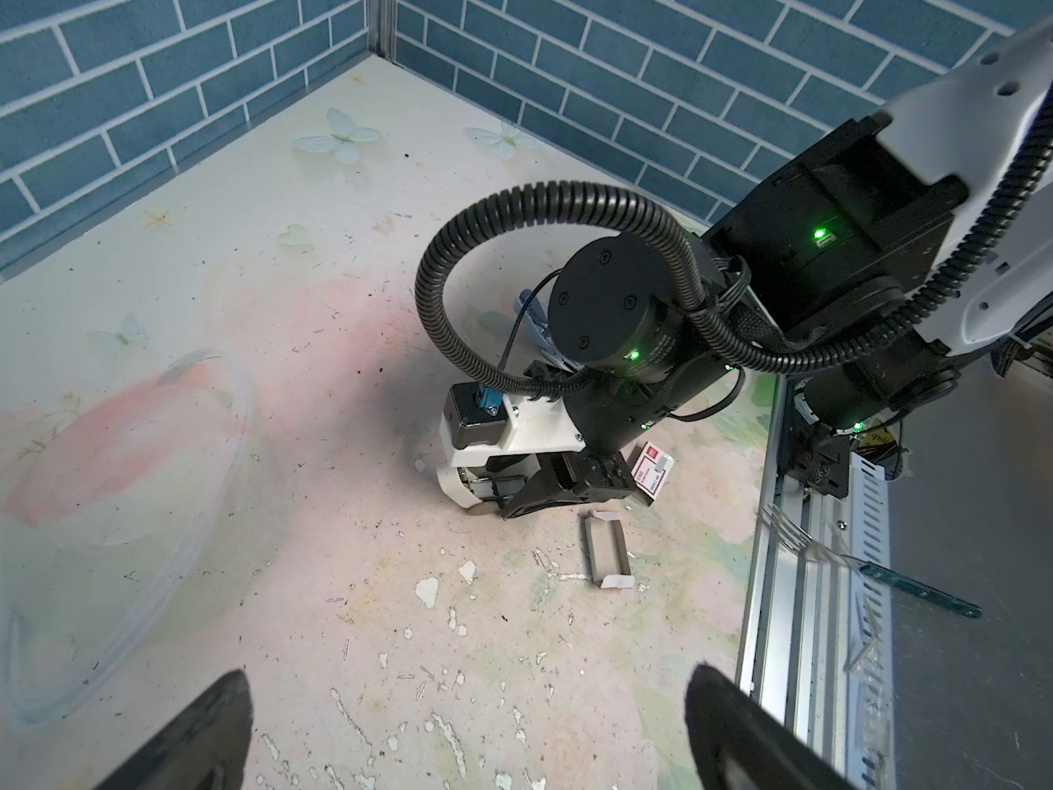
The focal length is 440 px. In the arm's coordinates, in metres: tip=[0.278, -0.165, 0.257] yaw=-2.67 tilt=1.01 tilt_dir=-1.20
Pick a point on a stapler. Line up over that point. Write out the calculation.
Stapler: pixel (466, 490)
Where the gripper would land: (399, 706)
Error right in the image ≈ 0.039 m
Error up in the image ≈ 0.132 m
Image right, in the arm's axes = (cos(yaw), sin(yaw)) = (cos(-2.67), sin(-2.67)) = (-0.891, -0.454)
Image up, in the arm's axes = (-sin(yaw), cos(yaw)) = (0.454, -0.891)
Move = error right × image right + error up × image up = 0.039 × (-0.891, -0.454) + 0.132 × (0.454, -0.891) = (0.025, -0.135) m
New position = tip + move = (0.278, -0.165) + (0.025, -0.135) = (0.303, -0.300) m
Length of the move = √(0.025² + (-0.135)²) = 0.137 m
Lined up already (within 0.02 m)? 0.137 ≥ 0.02, so no
